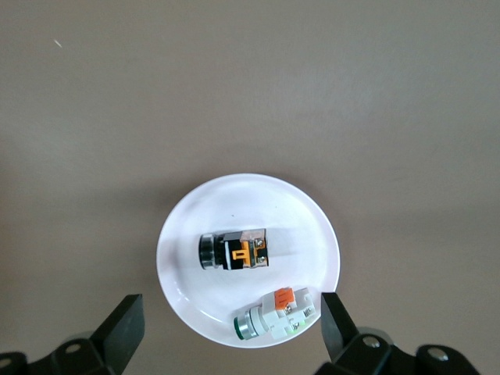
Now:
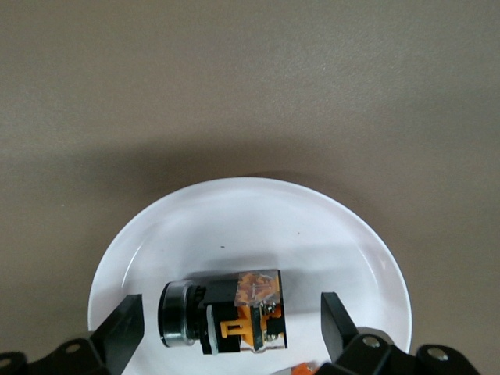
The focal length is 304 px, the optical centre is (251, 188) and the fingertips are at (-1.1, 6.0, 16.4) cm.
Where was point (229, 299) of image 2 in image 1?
[236, 238]
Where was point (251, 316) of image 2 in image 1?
[248, 247]
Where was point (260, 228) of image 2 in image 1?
[254, 204]
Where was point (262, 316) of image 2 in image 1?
[254, 248]
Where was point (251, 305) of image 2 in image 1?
[248, 241]
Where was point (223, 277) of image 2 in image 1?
[233, 232]
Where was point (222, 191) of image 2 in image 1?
[232, 183]
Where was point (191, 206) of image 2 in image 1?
[214, 192]
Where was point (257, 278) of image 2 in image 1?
[252, 232]
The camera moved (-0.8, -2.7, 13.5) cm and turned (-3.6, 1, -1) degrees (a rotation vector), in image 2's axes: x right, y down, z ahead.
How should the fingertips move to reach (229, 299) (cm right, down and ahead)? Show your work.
Same point in image 1: (236, 238)
Lens distortion: small
With the camera's turn undone = (236, 238) rotated by (3.6, -1, 1) degrees = (230, 218)
Shift in y = 218 - 299 = -81 px
Pixels from centre = 218 - 188 = 30 px
Depth = (focal length * move down - pixels from centre * move ahead) / shift = (304 * (-2.7) - 30 * 13.5) / (-81) = (-820.8 - 405) / (-81) = -1225.8 / (-81) = 15.1 cm
Right of the camera = (x - centre x) * depth / focal length = (229 - 251) * 15.1 / 304 = -1.1 cm
Down from the camera = (y - centre y) * depth / focal length = (299 - 188) * 15.1 / 304 = 5.5 cm
Offset = (right, down, depth) - fingertips = (-1.1, 5.5, 15.1) - (-1.1, 6.0, 16.4) = (0.0, -0.5, -1.3) cm
Between the fingers? yes
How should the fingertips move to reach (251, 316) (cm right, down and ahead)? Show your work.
Same point in image 1: (248, 247)
Lens distortion: small
With the camera's turn undone = (248, 247) rotated by (3.6, -1, 1) degrees = (242, 227)
Shift in y = 227 - 316 = -89 px
Pixels from centre = 227 - 188 = 39 px
Depth = (focal length * move down - pixels from centre * move ahead) / shift = (304 * (-2.7) - 39 * 13.5) / (-89) = (-820.8 - 526.5) / (-89) = -1347.3 / (-89) = 15.1 cm
Right of the camera = (x - centre x) * depth / focal length = (251 - 251) * 15.1 / 304 = 0.0 cm
Down from the camera = (y - centre y) * depth / focal length = (316 - 188) * 15.1 / 304 = 6.4 cm
Offset = (right, down, depth) - fingertips = (0.0, 6.4, 15.1) - (-1.1, 6.0, 16.4) = (1.1, 0.4, -1.3) cm
Between the fingers? yes
